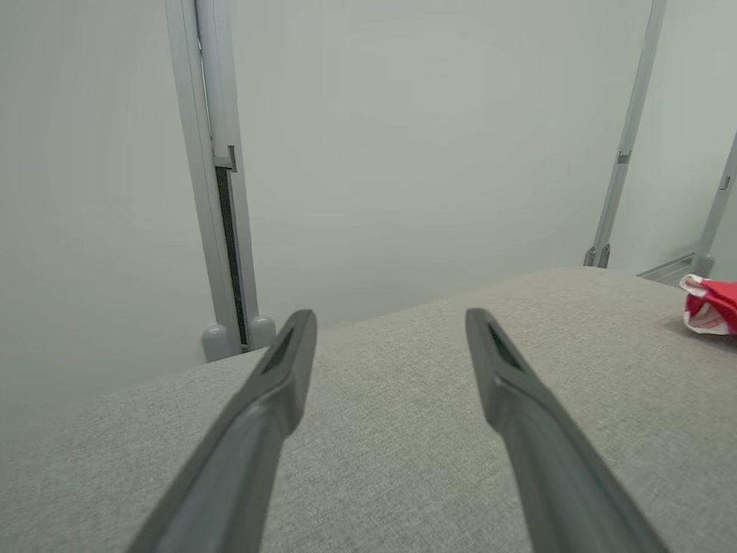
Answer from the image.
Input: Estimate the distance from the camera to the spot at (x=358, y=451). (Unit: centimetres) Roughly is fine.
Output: 20 centimeters.
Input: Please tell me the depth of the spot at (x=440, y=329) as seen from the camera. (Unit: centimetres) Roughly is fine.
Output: 34 centimeters.
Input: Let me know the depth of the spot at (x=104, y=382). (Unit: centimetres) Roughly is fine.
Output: 54 centimeters.
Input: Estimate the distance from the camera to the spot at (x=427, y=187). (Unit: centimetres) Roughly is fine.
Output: 71 centimeters.
